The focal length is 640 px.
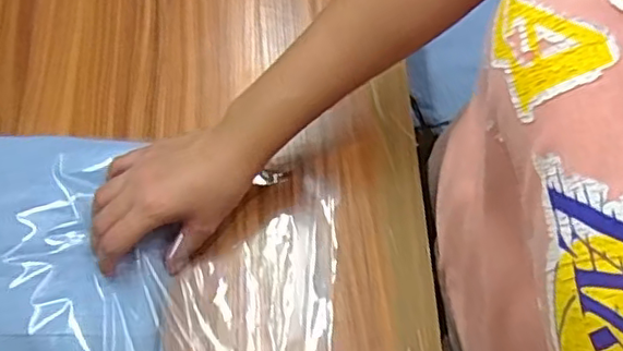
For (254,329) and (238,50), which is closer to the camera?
(254,329)

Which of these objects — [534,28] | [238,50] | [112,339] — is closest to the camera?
[534,28]

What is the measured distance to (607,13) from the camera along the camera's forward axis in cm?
20.6

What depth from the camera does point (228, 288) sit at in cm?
50.4

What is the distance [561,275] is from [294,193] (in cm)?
32.8

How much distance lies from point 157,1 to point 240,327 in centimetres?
31.7

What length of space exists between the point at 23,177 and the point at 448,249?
0.330 meters

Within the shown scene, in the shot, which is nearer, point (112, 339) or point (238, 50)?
point (112, 339)

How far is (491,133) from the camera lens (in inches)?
10.80

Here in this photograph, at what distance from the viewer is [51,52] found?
0.590 meters

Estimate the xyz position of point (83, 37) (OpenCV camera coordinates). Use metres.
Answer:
(-0.215, -0.131, 0.594)

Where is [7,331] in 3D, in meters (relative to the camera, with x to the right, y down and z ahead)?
(-0.214, 0.108, 0.465)

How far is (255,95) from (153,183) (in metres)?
0.095

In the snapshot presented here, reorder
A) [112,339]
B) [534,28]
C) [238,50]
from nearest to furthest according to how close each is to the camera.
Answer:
[534,28], [112,339], [238,50]

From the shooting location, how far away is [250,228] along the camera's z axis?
0.528 meters

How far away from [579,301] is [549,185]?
0.040 meters

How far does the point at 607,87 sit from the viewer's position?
209 mm

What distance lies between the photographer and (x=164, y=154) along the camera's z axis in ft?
1.547

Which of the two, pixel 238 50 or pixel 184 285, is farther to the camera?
pixel 238 50

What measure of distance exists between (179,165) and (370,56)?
0.156 metres

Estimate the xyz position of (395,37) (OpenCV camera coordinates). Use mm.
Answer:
(56, -92, 420)

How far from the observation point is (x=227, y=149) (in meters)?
0.460

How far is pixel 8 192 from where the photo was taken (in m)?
0.500
